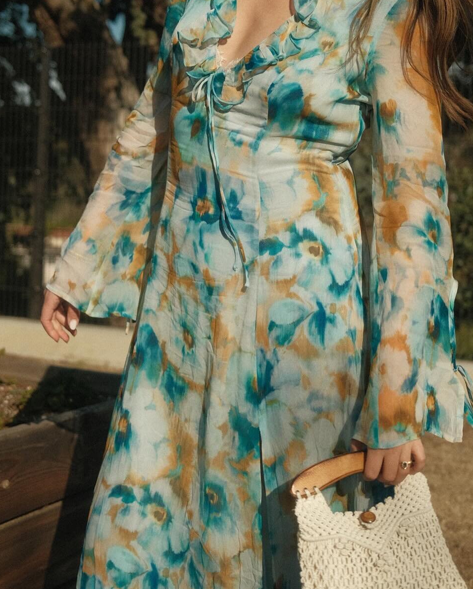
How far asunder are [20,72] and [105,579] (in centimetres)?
690

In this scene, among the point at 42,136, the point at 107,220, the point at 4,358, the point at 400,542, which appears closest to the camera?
the point at 400,542

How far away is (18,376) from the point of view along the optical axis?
10.9 feet

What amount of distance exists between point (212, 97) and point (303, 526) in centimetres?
77

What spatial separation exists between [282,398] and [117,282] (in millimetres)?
488

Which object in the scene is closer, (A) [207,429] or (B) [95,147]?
(A) [207,429]

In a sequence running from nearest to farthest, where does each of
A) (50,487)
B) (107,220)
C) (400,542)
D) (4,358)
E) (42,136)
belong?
(400,542) < (107,220) < (50,487) < (4,358) < (42,136)

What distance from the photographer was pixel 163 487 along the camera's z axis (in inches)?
66.4

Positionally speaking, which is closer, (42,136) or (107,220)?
(107,220)

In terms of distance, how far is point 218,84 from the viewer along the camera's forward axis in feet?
5.30

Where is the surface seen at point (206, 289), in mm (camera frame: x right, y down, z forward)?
(-54, -8, 1627)

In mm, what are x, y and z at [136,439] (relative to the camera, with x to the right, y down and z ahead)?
(-192, 279, 1692)

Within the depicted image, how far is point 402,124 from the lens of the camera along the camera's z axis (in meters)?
1.49

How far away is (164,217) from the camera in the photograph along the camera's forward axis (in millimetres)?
1737

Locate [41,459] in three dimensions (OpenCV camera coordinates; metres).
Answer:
(-0.50, 0.42, 2.26)

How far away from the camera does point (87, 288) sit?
1.84 m

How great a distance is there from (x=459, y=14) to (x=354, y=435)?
0.77 meters

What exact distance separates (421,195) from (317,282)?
0.24 meters

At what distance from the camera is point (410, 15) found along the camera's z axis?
1.56 meters

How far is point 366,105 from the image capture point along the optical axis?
1626 millimetres

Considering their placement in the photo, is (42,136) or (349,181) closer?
(349,181)

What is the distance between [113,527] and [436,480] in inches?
131

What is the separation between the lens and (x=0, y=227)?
793cm
